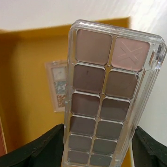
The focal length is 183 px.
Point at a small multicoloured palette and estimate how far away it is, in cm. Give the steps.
Pixel: (57, 85)
Opposite edges: (56, 61), (56, 111)
Apparent span = 111 − 61 = 50 px
Real span ≈ 7.3 cm
Depth = focal length × real span / apparent span = 183 × 7.3 / 50 = 26.7 cm
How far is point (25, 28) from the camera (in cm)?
24.2
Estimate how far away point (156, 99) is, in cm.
24.9
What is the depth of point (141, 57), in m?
0.10
